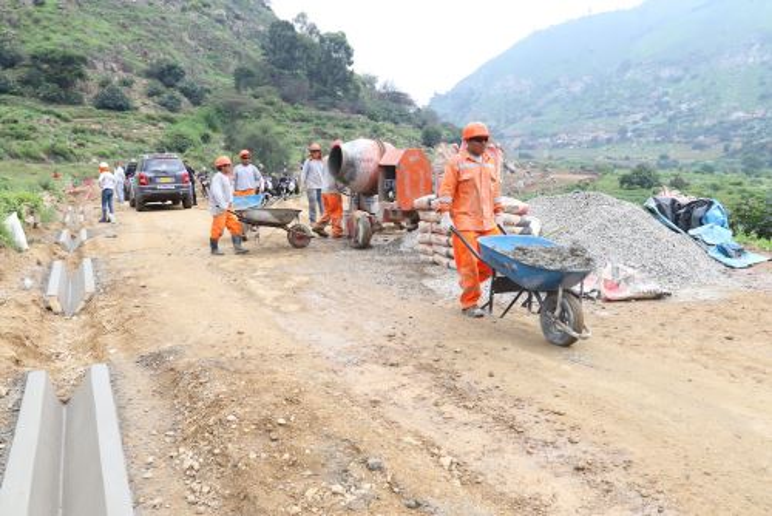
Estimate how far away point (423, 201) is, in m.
10.594
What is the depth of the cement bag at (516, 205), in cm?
993.4
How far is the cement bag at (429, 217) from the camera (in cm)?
1056.6
